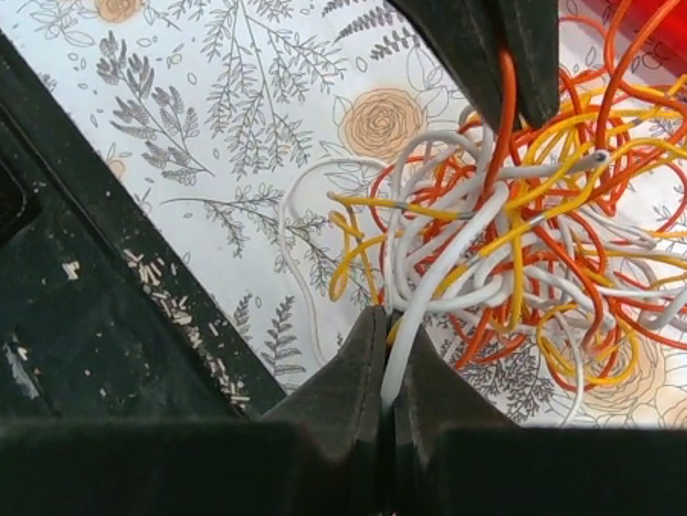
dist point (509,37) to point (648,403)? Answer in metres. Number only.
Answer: 0.188
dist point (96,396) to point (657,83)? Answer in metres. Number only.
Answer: 0.293
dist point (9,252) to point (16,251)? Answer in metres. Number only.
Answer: 0.003
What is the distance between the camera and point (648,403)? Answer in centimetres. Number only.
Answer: 22.6
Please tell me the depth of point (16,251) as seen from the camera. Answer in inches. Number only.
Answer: 12.5
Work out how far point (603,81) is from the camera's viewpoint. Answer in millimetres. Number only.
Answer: 261
